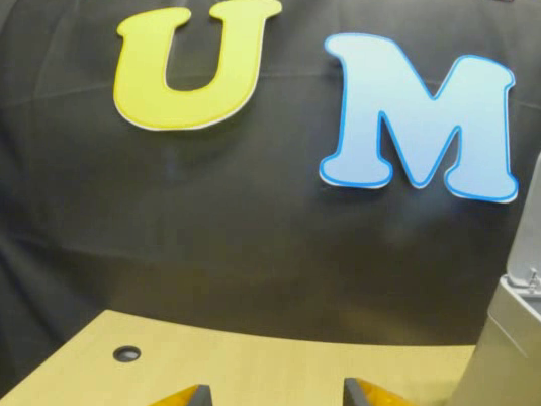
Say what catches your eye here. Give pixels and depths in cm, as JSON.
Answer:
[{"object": "wooden counter", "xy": [274, 370], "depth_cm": 52.7}]

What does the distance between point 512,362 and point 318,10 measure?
0.710 m

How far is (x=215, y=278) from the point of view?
616 millimetres

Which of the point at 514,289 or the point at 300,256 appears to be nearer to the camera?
the point at 514,289

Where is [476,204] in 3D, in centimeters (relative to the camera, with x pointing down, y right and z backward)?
(-1.2, 40.5, -54.9)

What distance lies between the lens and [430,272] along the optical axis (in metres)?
0.578

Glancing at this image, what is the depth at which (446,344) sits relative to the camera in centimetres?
59.8

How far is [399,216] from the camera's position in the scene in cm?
56.7

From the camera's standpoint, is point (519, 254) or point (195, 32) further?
point (195, 32)

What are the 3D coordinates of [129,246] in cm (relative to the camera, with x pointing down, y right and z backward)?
(9.5, -29.2, -62.1)

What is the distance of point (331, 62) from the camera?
541mm

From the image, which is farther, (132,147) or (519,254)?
(132,147)

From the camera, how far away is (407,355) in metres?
0.576

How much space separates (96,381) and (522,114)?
40.04 inches

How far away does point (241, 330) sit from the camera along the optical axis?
63.2 centimetres

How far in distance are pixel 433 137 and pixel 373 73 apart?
0.557ft

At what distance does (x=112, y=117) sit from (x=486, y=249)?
2.694ft

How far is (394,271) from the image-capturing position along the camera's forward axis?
58.4 cm
